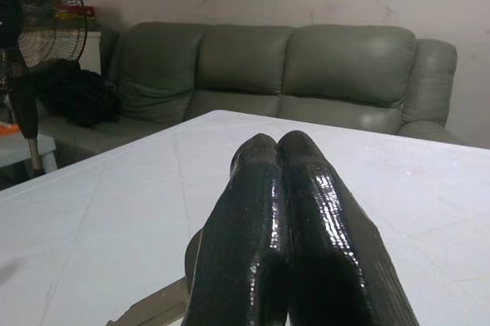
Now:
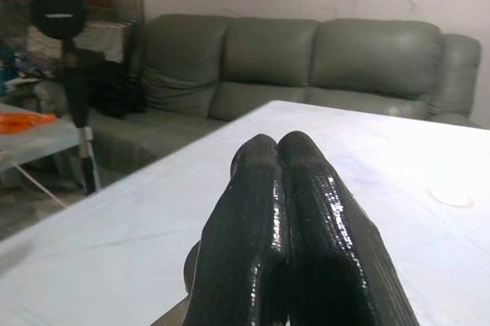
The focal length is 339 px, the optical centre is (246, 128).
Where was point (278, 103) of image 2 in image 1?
[223, 113]
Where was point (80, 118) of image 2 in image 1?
[31, 129]
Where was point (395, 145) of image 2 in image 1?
hidden
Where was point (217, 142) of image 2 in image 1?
[125, 156]
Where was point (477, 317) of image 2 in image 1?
out of view
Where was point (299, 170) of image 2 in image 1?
on the gripper
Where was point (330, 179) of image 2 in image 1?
on the gripper
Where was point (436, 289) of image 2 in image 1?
out of view
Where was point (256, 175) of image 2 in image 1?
on the gripper
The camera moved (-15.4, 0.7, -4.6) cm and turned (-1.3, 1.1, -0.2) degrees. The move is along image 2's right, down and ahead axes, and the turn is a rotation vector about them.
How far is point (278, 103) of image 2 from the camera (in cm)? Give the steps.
Same point in image 1: (223, 113)
Lens distortion: small
Corrected for the turn = (223, 113) rotated by (1.3, -1.1, 0.2) degrees = (216, 105)
Disparity in x = 216 - 278 = -62 px
Pixels from centre = 216 - 246 = -30 px
Depth = (focal length · move right - pixels from centre · move ahead) / disparity = (339 · (-15.4) - (-30) · (-4.6)) / (-62) = (-5220.6 - 138) / (-62) = -5358.6 / (-62) = 86.4 cm
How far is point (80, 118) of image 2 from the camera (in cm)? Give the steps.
Same point in image 1: (31, 129)
Lens distortion: small
Corrected for the turn = (31, 129) rotated by (1.3, -1.1, 0.2) degrees = (22, 120)
Disparity in x = 22 - 80 = -58 px
Pixels from centre = 22 - 246 = -224 px
Depth = (focal length · move right - pixels from centre · move ahead) / disparity = (339 · (-15.4) - (-224) · (-4.6)) / (-58) = (-5220.6 - 1030.4) / (-58) = -6251 / (-58) = 107.8 cm
